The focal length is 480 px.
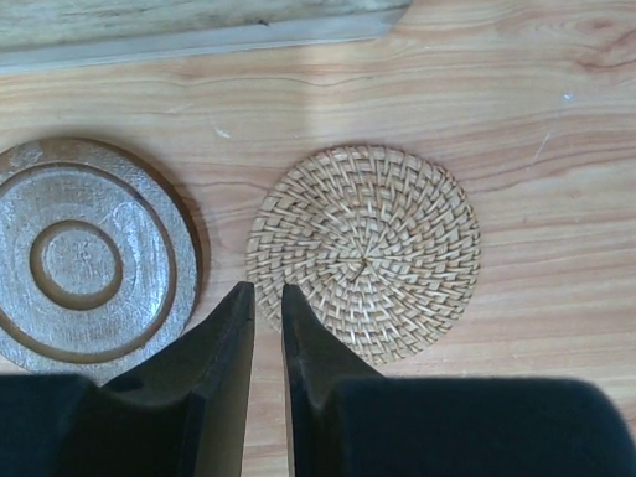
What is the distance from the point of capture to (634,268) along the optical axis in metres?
0.217

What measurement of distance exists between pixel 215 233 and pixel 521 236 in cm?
13.2

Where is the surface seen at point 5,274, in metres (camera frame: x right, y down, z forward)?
(-0.137, 0.016, 0.201)

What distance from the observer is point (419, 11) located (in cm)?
18.9

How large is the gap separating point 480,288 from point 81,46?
182mm

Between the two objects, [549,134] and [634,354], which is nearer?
[549,134]

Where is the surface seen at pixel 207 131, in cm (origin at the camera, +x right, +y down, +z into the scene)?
(-4.6, -4.4, 19.8)

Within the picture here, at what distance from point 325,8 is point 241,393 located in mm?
108

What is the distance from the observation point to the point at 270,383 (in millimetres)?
226

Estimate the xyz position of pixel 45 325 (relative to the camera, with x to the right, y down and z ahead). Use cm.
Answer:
(-12.2, 3.9, 20.7)

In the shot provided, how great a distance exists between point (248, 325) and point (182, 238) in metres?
0.080

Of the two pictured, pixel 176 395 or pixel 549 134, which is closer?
pixel 176 395

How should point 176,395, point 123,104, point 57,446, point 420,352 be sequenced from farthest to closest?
point 420,352 > point 123,104 > point 176,395 > point 57,446

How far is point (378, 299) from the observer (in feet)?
0.698

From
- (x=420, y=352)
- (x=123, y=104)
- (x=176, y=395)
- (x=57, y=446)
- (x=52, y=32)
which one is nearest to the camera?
(x=57, y=446)

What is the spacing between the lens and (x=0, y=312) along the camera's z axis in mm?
205

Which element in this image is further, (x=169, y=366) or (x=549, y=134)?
(x=549, y=134)

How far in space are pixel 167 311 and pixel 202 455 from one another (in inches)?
5.94

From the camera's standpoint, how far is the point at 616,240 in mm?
214

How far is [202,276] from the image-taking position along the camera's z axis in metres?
0.211

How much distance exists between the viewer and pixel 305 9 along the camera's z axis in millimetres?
139

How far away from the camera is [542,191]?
0.681 ft

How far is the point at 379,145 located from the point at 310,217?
0.041 m
